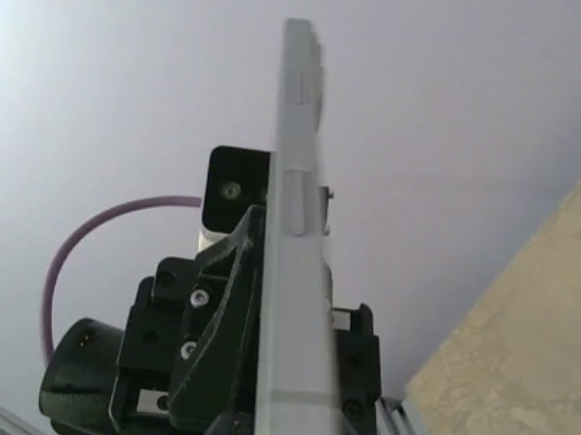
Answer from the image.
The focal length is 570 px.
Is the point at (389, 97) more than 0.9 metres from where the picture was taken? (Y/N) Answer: N
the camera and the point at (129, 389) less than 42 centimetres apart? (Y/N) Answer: Y
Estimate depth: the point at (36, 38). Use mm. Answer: 599 millimetres
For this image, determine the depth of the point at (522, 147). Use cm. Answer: 62.9 centimetres
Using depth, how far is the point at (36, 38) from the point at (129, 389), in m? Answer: 0.508 metres
